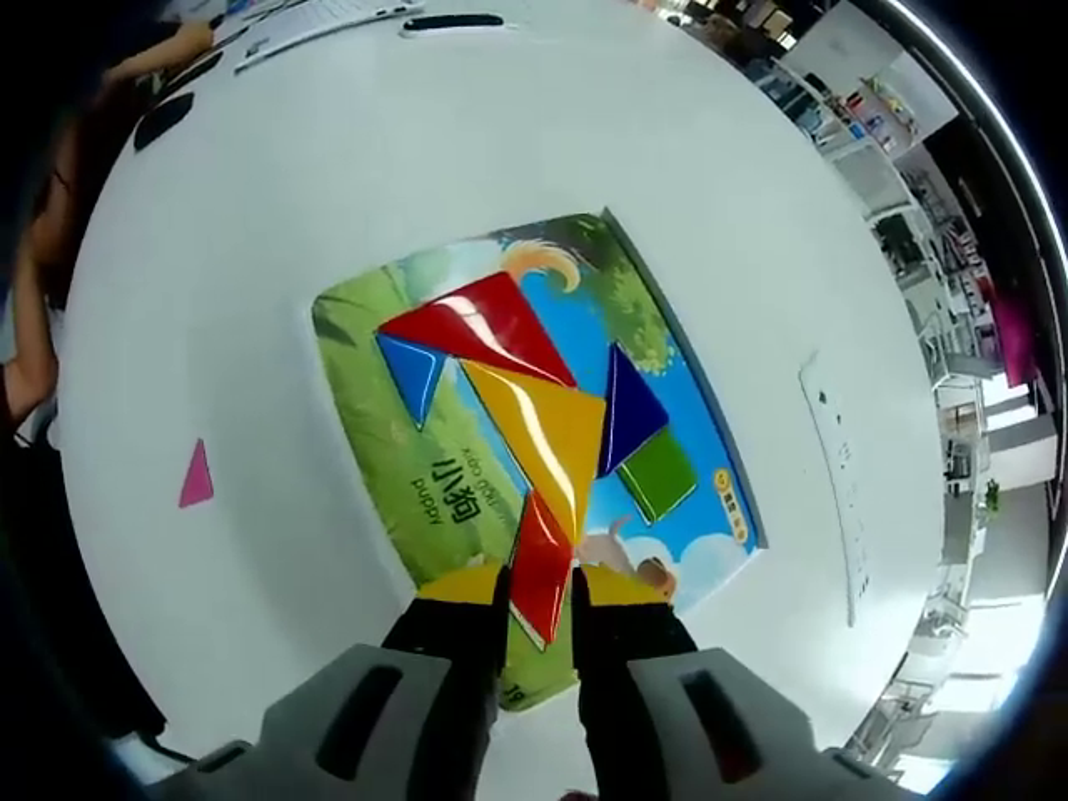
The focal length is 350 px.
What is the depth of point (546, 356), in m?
0.143
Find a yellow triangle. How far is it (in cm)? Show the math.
Pixel: (546, 421)
Edge pixels: (514, 454), (603, 401)
Apparent size = sqrt((603 - 514)^2 + (454 - 401)^2) = 104 px
Real size ≈ 4.2 cm
Depth = focal length * real size / apparent size = 350 * 4.2 / 104 = 14.1 cm
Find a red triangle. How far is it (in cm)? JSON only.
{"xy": [484, 324], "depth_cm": 14.0}
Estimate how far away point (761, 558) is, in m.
0.181
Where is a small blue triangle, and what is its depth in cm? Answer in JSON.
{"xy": [636, 416], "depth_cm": 14.6}
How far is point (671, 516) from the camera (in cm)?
14.1
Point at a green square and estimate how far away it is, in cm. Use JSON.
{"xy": [658, 474], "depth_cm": 14.4}
